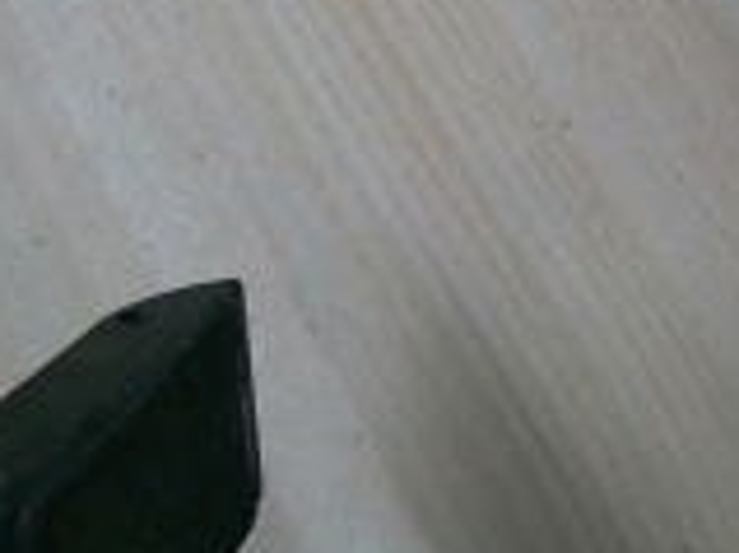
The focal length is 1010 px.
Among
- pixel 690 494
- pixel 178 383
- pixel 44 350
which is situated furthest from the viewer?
pixel 44 350

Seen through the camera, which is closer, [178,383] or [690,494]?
[178,383]

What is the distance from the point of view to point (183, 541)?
0.09 m

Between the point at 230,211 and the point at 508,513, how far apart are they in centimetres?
5.2

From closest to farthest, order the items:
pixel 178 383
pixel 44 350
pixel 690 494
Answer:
pixel 178 383, pixel 690 494, pixel 44 350

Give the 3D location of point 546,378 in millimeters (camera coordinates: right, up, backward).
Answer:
(22, -13, -124)

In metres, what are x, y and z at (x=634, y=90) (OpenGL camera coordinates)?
(0.033, 0.024, -0.124)

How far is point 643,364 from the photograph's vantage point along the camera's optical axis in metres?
0.12

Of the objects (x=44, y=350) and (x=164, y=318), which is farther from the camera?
(x=44, y=350)

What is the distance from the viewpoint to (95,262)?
14.1 centimetres

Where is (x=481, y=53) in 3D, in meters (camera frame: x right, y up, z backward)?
(0.015, 0.029, -0.130)

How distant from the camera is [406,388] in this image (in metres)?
0.13

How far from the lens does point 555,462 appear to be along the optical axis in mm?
123

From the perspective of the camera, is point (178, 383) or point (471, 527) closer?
point (178, 383)

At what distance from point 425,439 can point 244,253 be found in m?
0.03

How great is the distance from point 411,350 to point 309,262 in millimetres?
17

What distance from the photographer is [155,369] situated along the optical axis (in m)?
0.08

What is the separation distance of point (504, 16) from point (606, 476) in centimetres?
6.0

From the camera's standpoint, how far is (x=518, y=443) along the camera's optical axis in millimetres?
124

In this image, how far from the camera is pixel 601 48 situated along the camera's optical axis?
4.94 inches

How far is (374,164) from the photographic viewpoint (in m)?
0.13

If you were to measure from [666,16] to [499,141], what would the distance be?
27 millimetres
